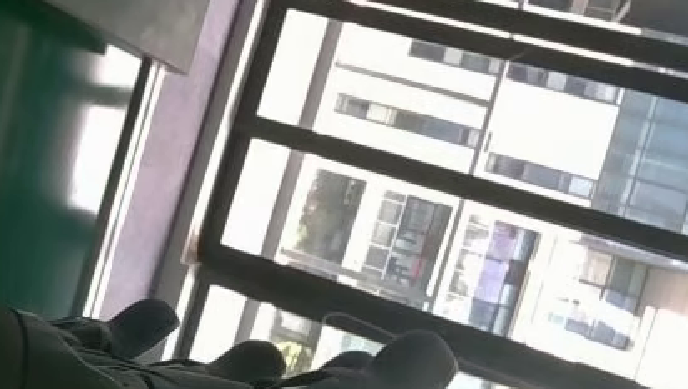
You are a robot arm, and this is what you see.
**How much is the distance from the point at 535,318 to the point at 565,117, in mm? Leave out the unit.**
662

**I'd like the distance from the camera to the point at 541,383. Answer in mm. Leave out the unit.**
2364

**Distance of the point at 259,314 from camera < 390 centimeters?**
Yes.

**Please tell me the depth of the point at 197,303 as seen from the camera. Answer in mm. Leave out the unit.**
2616

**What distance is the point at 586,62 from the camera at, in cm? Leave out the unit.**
246.2

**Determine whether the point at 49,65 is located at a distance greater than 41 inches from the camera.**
No.

